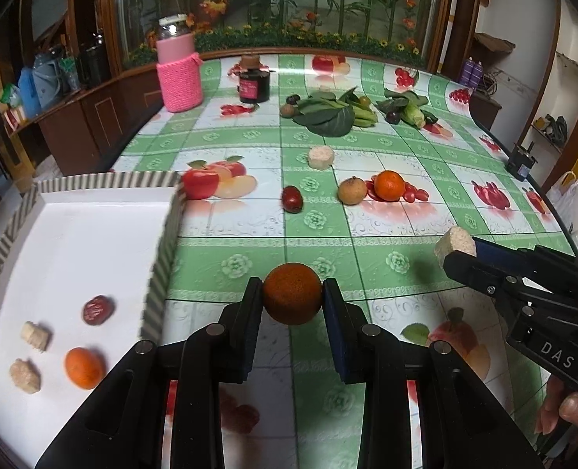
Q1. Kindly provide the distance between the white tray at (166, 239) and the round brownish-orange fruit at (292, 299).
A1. 11.5 cm or so.

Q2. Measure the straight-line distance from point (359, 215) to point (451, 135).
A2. Close to 36.5 cm.

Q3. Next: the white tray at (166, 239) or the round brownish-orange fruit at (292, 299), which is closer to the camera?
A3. Looks like the round brownish-orange fruit.

